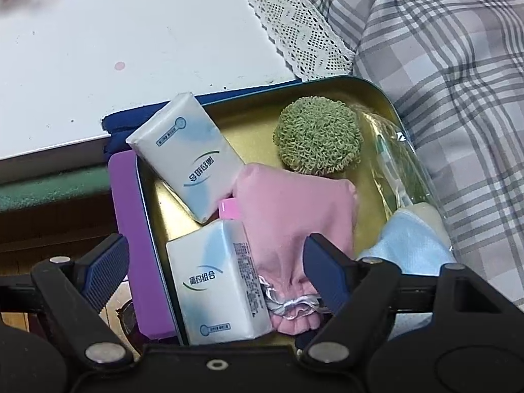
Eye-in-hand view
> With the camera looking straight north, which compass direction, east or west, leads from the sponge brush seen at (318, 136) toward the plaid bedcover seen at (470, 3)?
East.
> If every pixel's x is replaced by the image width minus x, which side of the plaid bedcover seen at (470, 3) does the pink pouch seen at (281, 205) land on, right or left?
Right.
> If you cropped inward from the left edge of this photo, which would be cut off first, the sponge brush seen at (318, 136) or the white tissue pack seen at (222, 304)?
The white tissue pack.
